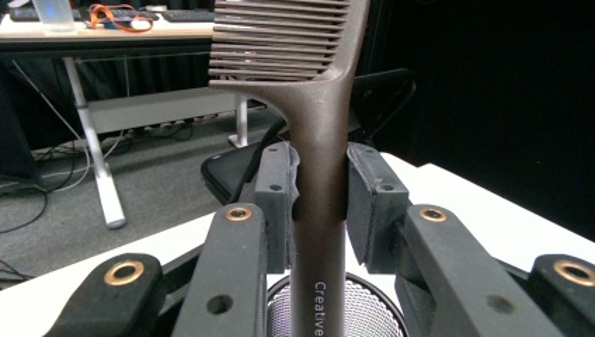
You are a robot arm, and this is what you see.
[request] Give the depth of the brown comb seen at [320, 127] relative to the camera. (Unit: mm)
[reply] 98 mm
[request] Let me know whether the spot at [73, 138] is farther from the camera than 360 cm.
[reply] no
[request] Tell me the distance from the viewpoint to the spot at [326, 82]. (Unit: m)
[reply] 0.097 m
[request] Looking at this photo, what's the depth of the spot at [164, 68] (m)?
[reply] 1.731 m
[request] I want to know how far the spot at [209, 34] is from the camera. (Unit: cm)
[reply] 93.7 cm
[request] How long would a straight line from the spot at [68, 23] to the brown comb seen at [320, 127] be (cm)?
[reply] 110.2 cm
